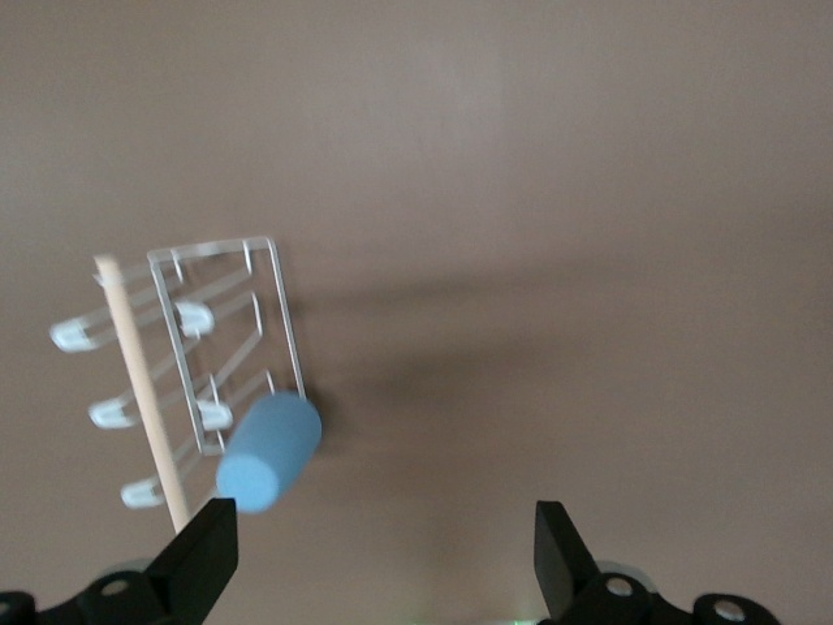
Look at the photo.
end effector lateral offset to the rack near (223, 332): left 20.2 cm
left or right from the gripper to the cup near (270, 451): left
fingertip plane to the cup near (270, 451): 26.2 cm
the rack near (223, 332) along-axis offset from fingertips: 37.9 cm
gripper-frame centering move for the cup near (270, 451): left 11.9 cm, down 7.5 cm
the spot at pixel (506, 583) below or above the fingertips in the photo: below
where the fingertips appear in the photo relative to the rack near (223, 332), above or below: below
